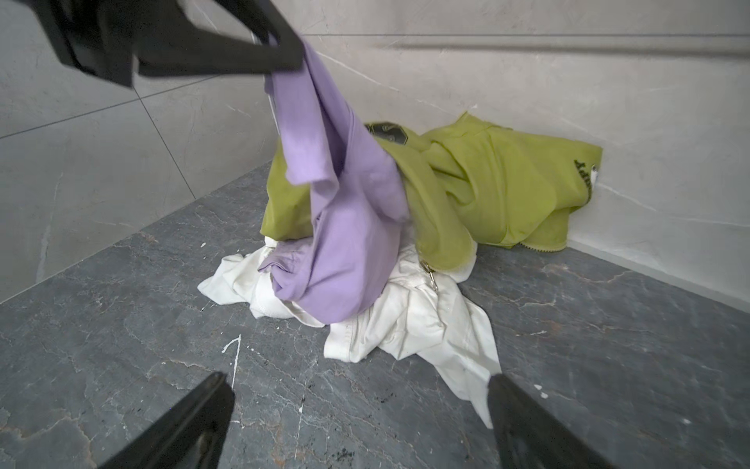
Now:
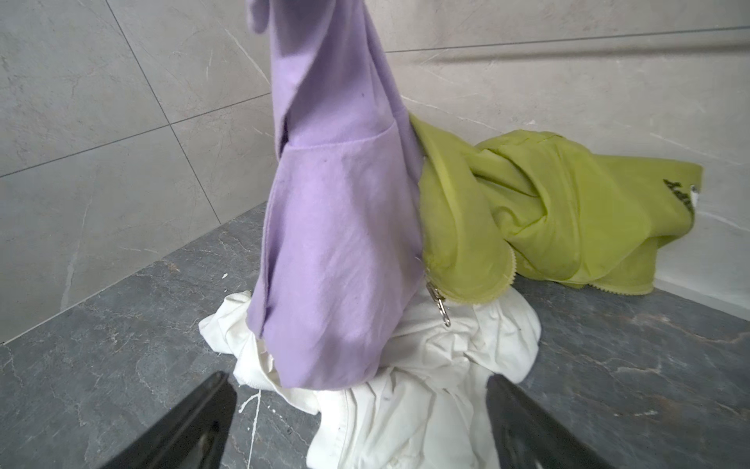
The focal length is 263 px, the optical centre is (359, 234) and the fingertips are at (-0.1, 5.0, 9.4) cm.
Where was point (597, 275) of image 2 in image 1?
[519, 239]
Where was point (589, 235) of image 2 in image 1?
[513, 209]
